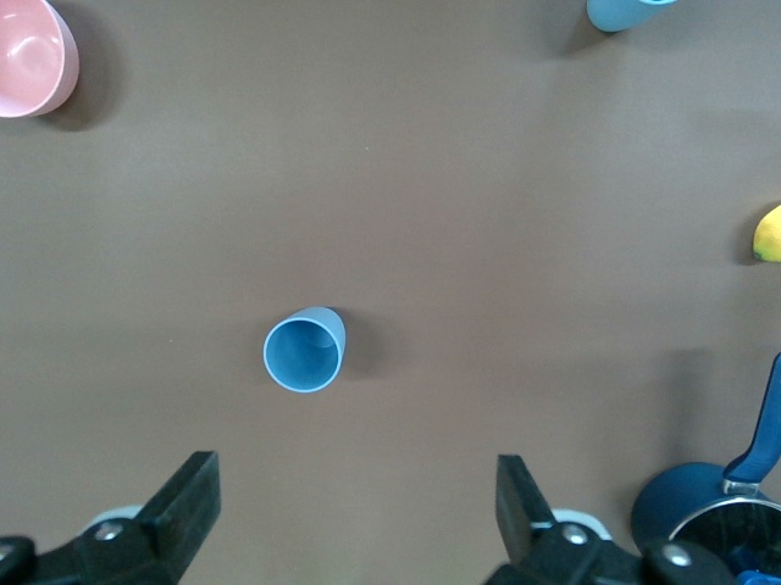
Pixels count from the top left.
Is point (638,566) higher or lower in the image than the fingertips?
lower
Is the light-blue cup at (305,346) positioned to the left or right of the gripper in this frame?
left
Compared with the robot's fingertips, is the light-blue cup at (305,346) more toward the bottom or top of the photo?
top
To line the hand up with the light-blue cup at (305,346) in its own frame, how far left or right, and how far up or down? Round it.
left: 0.09 meters, down: 0.05 meters
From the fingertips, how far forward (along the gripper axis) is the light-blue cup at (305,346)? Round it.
roughly 0.39 meters
